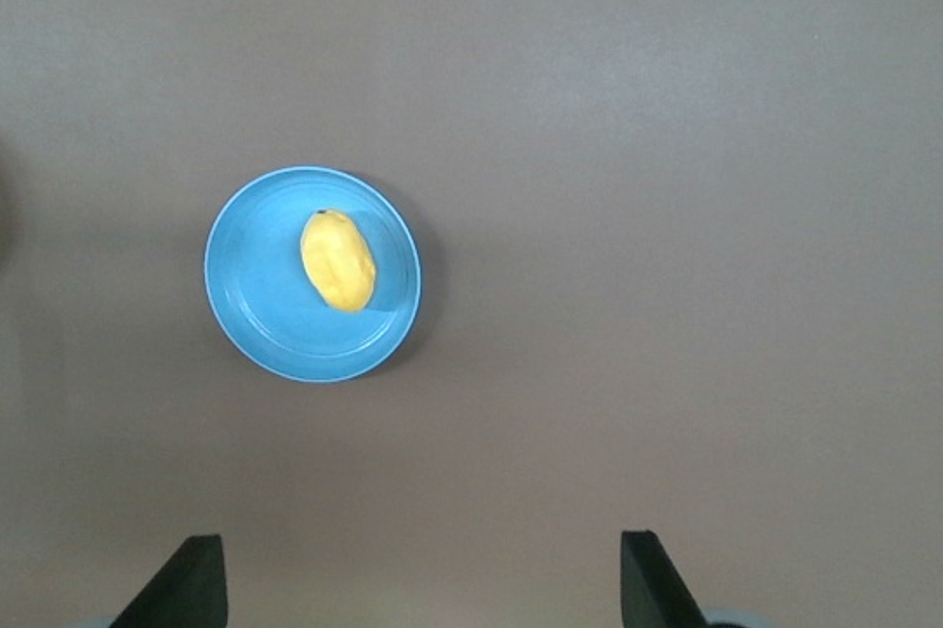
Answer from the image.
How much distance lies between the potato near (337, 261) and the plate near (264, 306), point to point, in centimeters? 12.0cm
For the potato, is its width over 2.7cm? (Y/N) Y
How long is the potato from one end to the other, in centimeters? 9.0cm
